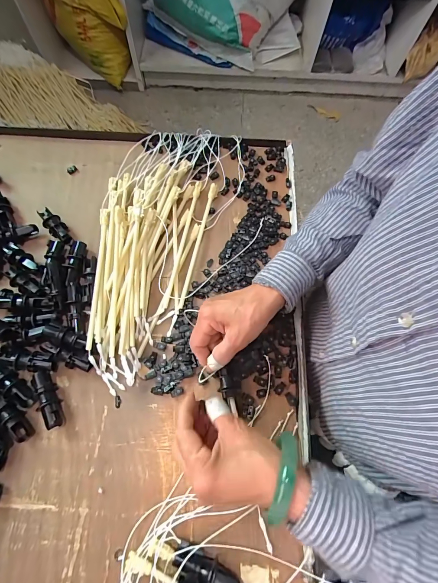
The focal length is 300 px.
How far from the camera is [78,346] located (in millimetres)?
362

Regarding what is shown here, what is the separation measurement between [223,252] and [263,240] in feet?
0.199

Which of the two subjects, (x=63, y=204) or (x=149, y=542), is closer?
(x=149, y=542)

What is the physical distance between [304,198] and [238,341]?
1.065 m

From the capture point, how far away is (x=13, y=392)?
34.8cm

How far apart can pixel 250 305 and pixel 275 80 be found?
1.425 metres

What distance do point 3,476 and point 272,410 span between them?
1.011 feet

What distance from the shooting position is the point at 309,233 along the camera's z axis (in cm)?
33.4

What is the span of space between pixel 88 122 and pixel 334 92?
1.132 metres

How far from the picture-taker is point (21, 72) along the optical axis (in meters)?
0.934

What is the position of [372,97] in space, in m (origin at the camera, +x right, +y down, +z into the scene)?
(0.751, -0.955, 1.365)

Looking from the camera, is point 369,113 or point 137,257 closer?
point 137,257

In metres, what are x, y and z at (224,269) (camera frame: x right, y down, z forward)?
(0.008, -0.033, 0.410)

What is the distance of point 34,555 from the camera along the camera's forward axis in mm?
323

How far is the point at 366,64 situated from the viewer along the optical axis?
1264 mm

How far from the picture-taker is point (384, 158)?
0.265 metres

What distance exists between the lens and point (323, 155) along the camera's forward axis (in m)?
1.301

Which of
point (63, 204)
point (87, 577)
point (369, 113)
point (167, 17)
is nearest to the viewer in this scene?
point (87, 577)

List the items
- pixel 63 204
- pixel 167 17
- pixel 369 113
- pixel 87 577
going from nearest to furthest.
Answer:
pixel 87 577 → pixel 63 204 → pixel 167 17 → pixel 369 113

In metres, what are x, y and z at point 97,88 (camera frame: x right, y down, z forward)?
(-0.565, -0.961, 1.319)

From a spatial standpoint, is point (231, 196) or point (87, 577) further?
point (231, 196)

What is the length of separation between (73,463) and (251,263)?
0.319 m

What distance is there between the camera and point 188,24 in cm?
116.6
